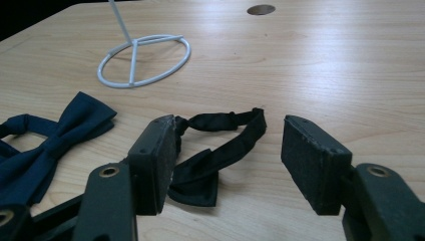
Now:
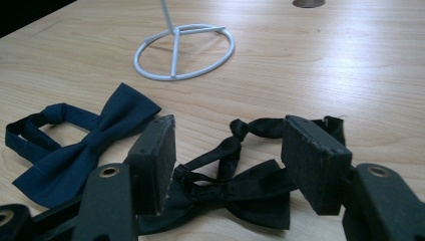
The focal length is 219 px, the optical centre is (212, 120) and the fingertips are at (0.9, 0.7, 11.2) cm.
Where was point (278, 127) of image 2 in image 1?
[215, 120]
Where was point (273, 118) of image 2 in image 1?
[210, 114]
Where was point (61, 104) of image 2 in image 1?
[23, 115]
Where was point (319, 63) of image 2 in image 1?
[262, 64]
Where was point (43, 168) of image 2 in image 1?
[1, 172]
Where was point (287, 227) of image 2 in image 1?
[213, 204]
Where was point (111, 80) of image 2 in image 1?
[75, 91]
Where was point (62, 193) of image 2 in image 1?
[19, 194]
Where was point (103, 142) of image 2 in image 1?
[61, 146]
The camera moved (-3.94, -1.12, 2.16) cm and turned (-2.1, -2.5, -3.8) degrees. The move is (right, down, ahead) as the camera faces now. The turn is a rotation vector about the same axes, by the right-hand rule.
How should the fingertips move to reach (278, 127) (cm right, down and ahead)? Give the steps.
In image 1: (215, 120)
Lens distortion: small
With the camera's turn undone = (215, 120) rotated by (2.1, 2.5, 3.8) degrees = (225, 112)
Disparity in x = 225 - 278 = -53 px
Pixels from centre = 225 - 212 = 13 px
Depth = (focal length * move right - pixels from centre * move ahead) / disparity = (219 * (-3.94) - 13 * 2.16) / (-53) = (-862.86 - 28.08) / (-53) = -890.94 / (-53) = 16.8 cm
Right of the camera = (x - centre x) * depth / focal length = (278 - 212) * 16.8 / 219 = 5.1 cm
Down from the camera = (y - centre y) * depth / focal length = (127 - 120) * 16.8 / 219 = 0.5 cm
From the fingertips = (right, down, depth) - fingertips = (5.1, 0.5, 16.8) - (0.9, 0.7, 11.2) = (4.2, -0.2, 5.6) cm
Would closing now pinch that exact spot? no
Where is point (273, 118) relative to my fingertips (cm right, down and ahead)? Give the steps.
In image 1: (210, 114)
Lens distortion: small
With the camera's turn undone = (210, 114) rotated by (2.1, 2.5, 3.8) degrees = (220, 106)
Disparity in x = 220 - 273 = -53 px
Pixels from centre = 220 - 212 = 8 px
Depth = (focal length * move right - pixels from centre * move ahead) / disparity = (219 * (-3.94) - 8 * 2.16) / (-53) = (-862.86 - 17.28) / (-53) = -880.14 / (-53) = 16.6 cm
Right of the camera = (x - centre x) * depth / focal length = (273 - 212) * 16.6 / 219 = 4.6 cm
Down from the camera = (y - centre y) * depth / focal length = (118 - 120) * 16.6 / 219 = -0.2 cm
From the fingertips = (right, down, depth) - fingertips = (4.6, -0.2, 16.6) - (0.9, 0.7, 11.2) = (3.7, -0.9, 5.4) cm
Would closing now pinch that exact spot? no
